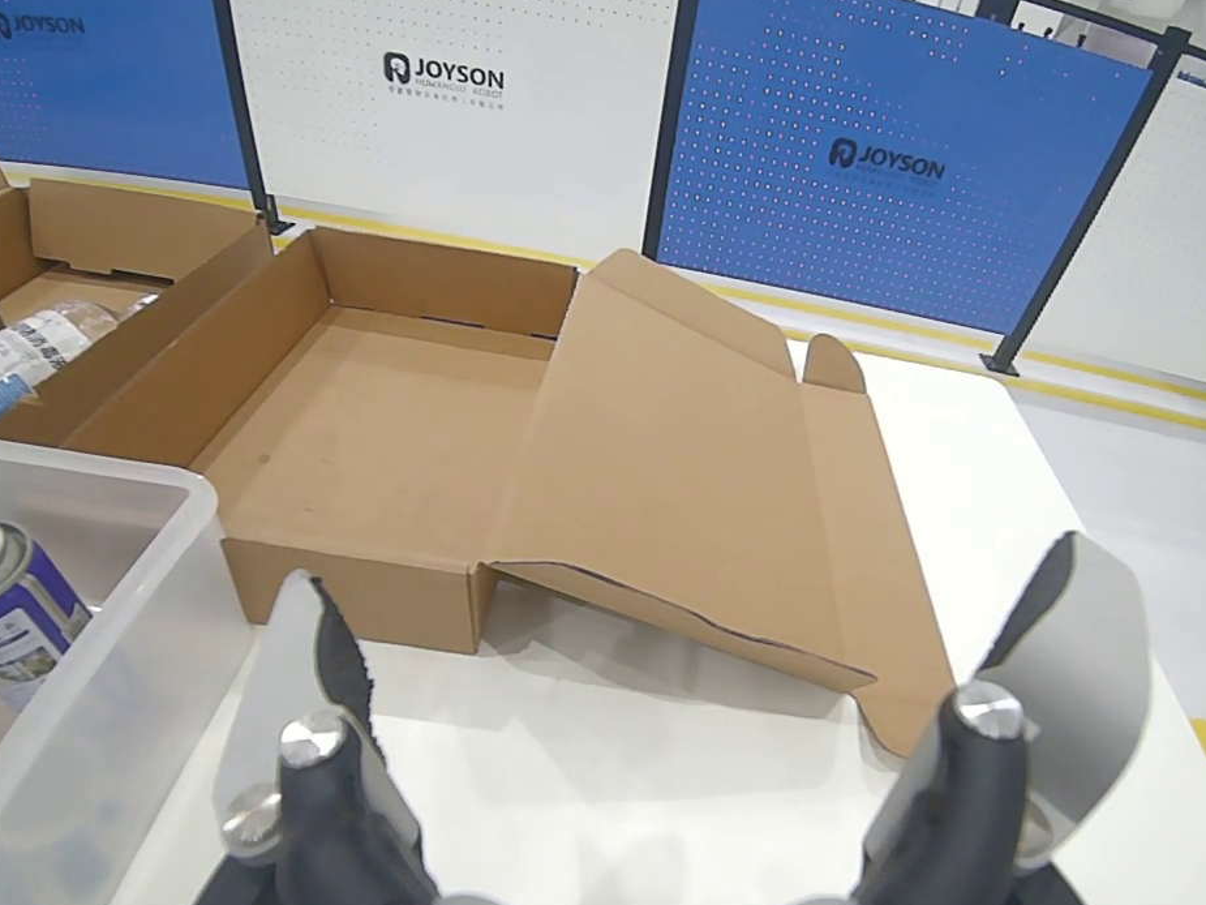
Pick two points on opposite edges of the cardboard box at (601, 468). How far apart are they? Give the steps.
Actual size ~ 48.4 cm
Endpoints: (138, 373), (908, 531)
Apparent size = sqrt((908 - 138)**2 + (531 - 373)**2) = 786 px
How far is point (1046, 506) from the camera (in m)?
0.487
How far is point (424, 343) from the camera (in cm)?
50.0
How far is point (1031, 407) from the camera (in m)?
2.301
